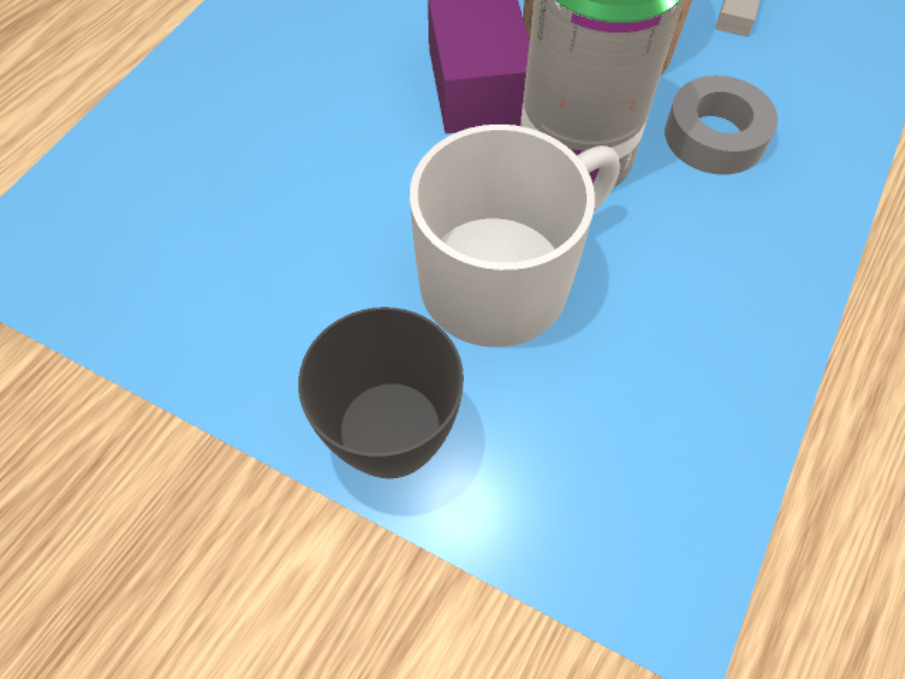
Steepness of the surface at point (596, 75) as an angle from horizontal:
90°
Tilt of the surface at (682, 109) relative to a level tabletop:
1°
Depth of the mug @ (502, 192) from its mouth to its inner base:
2.5 inches
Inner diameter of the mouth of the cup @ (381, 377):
2.5 inches
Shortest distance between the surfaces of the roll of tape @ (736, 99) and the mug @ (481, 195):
2.6 inches
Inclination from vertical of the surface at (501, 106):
0°
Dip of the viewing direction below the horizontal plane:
61°
